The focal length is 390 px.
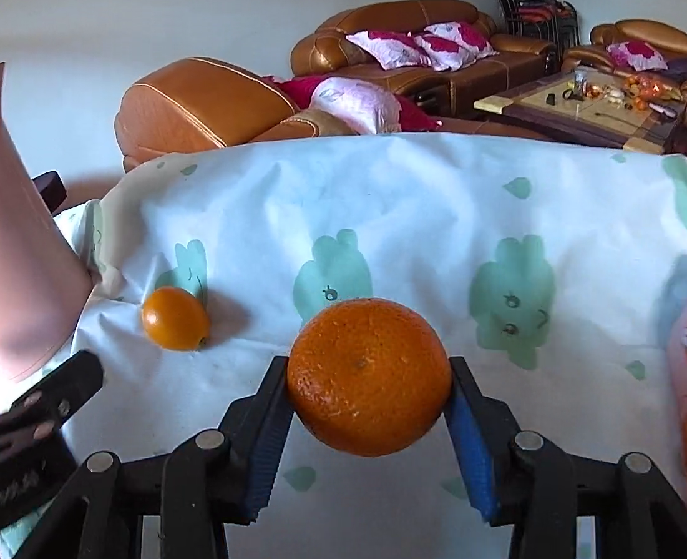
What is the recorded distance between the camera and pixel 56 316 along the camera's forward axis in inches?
8.79

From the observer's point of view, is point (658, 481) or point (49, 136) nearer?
point (658, 481)

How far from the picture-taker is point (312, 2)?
2125 mm

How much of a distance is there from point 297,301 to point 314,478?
0.317 ft

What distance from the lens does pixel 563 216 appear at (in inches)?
6.34

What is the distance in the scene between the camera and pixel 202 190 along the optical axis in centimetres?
22.9

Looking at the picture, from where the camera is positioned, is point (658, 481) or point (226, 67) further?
point (226, 67)

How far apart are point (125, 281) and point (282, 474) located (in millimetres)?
183

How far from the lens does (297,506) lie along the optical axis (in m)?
0.130

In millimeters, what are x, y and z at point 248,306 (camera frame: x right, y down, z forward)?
(-54, 15, 211)

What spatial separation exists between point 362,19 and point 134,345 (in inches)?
105.00

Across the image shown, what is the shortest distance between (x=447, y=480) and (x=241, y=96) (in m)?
1.088

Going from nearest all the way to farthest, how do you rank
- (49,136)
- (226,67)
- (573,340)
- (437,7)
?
(573,340) → (226,67) → (49,136) → (437,7)

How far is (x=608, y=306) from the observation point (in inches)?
6.19

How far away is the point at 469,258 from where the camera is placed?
178mm

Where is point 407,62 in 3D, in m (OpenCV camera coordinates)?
(0.352, -1.239, 1.926)

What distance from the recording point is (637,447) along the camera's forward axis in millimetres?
112

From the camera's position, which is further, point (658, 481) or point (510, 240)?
point (510, 240)

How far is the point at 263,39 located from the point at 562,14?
9.475 ft

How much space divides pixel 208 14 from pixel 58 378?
7.885 ft

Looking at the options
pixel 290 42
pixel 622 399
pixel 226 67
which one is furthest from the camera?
pixel 290 42

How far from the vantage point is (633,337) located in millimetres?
151

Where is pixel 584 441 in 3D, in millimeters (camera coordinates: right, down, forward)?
(96, 67, 123)
